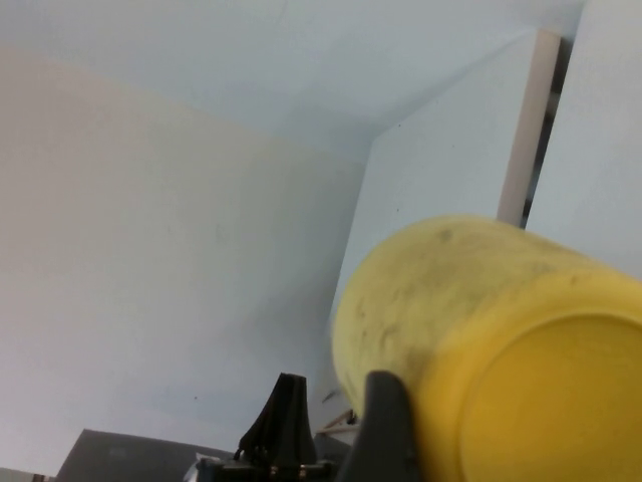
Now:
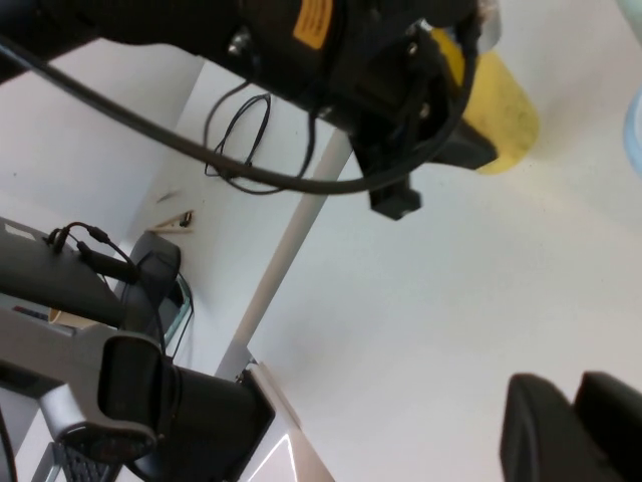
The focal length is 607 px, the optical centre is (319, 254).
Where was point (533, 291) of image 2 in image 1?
out of view
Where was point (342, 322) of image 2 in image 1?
out of view
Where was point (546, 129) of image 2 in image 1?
out of view
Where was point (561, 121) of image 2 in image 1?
out of view
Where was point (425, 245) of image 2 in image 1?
hidden
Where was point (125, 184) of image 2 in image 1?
hidden
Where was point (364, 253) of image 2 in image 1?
hidden
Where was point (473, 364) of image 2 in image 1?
out of view
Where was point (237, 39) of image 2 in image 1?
moved
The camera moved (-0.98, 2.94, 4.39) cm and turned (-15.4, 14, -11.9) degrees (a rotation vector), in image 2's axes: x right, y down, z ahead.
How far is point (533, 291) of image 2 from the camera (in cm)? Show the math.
Match in image 1: out of view, so can't triangulate
Depth by eye: about 39.9 cm
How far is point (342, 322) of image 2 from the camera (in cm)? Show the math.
Match in image 1: out of view, so can't triangulate
Depth by eye: about 54.8 cm
